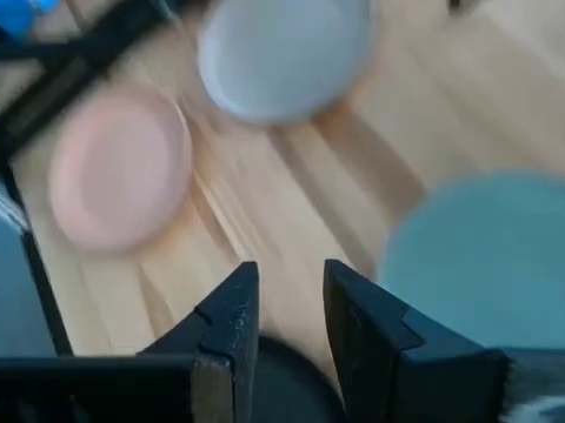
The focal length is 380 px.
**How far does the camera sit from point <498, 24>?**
34.4cm.

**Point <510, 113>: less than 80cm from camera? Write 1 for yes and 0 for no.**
1

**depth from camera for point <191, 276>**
38.7cm.

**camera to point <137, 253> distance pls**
41.4cm.

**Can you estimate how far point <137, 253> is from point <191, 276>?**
7.6cm.

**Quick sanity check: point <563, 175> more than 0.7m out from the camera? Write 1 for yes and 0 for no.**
0

